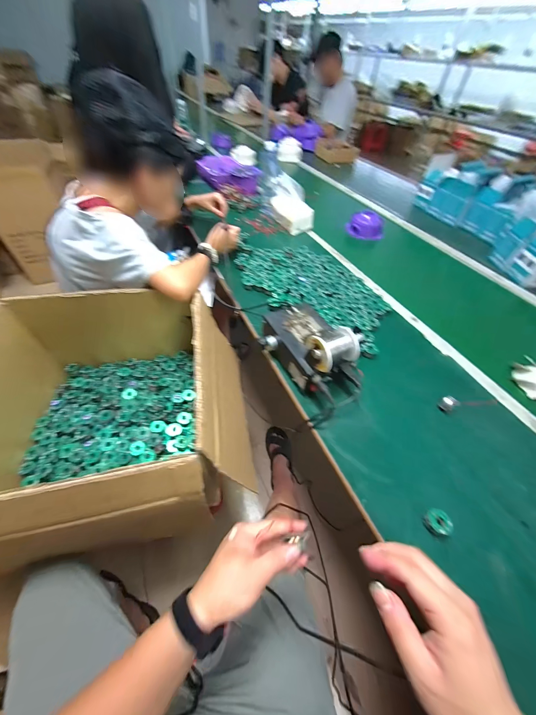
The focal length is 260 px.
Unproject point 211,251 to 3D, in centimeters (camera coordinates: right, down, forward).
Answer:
(-16.1, -30.2, 75.4)

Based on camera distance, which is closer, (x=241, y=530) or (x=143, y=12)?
(x=241, y=530)

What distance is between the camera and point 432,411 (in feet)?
1.844

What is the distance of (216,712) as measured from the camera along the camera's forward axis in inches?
15.25

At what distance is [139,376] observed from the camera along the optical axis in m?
0.758

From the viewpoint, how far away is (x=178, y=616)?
27.7 centimetres

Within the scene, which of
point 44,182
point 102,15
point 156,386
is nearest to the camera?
point 156,386

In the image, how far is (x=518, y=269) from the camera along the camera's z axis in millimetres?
876

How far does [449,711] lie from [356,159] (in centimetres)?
221.2

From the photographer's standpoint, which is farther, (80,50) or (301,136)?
(301,136)

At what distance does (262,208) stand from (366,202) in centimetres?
54.9

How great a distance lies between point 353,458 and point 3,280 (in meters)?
2.544

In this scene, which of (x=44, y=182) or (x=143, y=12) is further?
(x=44, y=182)

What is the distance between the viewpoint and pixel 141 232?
2.226 ft

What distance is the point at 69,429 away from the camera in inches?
26.18

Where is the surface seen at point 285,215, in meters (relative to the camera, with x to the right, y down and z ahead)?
(0.065, -0.528, 0.981)

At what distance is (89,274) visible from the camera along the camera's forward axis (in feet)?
2.370

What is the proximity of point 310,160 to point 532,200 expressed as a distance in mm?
1414

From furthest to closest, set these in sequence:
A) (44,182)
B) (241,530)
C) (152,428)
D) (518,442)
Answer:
1. (44,182)
2. (152,428)
3. (518,442)
4. (241,530)

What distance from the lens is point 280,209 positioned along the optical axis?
38.65 inches

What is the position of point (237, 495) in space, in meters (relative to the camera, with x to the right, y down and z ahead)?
(-0.132, 0.591, 1.131)

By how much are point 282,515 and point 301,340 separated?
522 millimetres

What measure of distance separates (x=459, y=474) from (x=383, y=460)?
132mm
